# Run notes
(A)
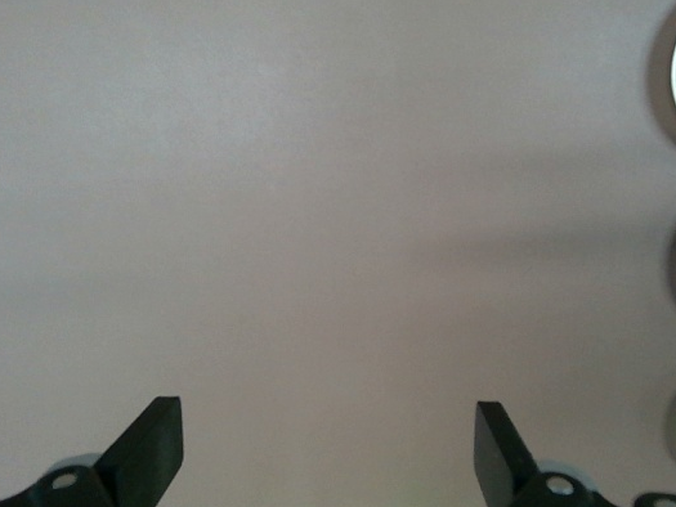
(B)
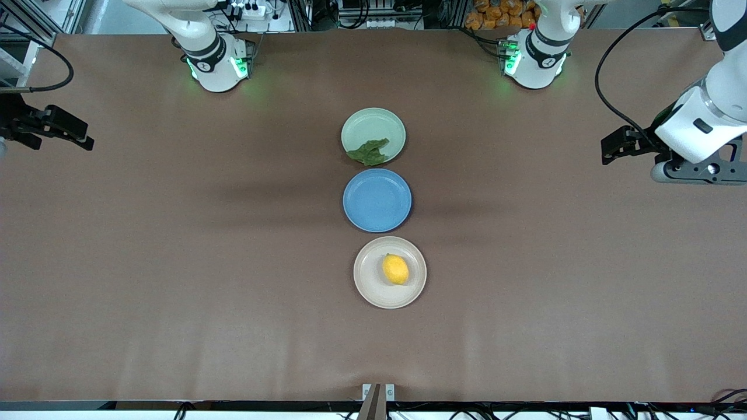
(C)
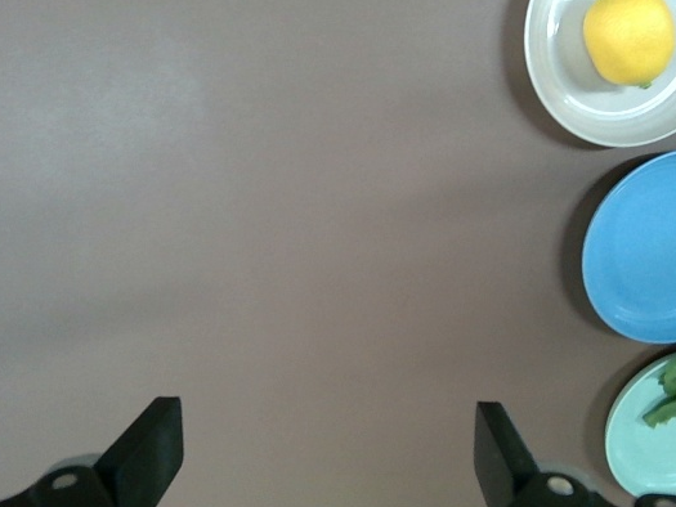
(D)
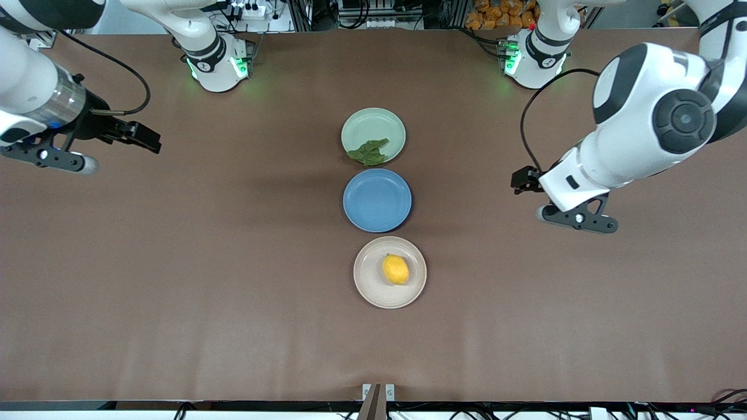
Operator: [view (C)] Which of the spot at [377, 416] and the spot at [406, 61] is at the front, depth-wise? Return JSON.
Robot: {"value": "spot at [406, 61]"}
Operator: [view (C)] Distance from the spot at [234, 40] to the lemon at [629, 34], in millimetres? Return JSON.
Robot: {"value_mm": 319}
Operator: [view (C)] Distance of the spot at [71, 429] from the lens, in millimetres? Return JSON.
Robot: {"value_mm": 530}
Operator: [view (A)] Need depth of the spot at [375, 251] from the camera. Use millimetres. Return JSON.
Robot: {"value_mm": 580}
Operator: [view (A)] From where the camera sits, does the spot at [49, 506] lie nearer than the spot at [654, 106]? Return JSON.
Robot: {"value": true}
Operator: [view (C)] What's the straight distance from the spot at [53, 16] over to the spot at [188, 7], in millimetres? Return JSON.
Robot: {"value_mm": 110}
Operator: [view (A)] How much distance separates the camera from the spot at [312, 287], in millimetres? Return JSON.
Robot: {"value_mm": 597}
